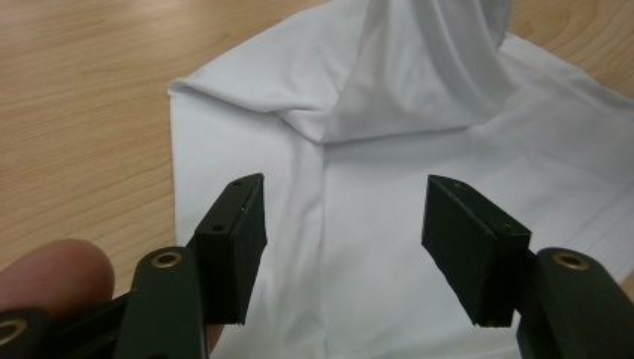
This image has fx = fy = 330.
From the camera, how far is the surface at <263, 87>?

199 mm.

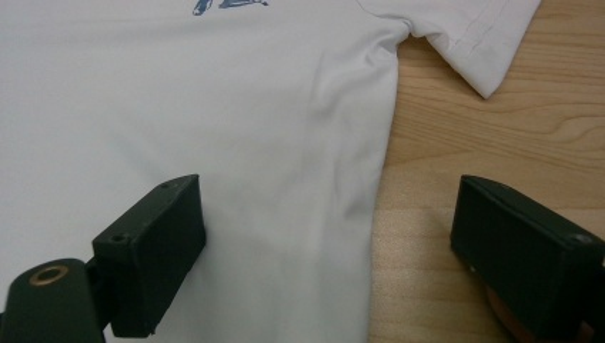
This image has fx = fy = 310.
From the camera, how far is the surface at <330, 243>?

103 mm.

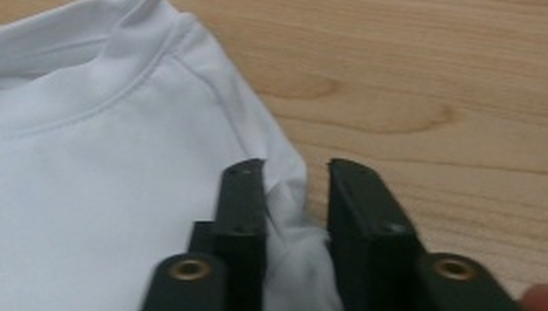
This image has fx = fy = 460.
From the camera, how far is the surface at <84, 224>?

93 mm.

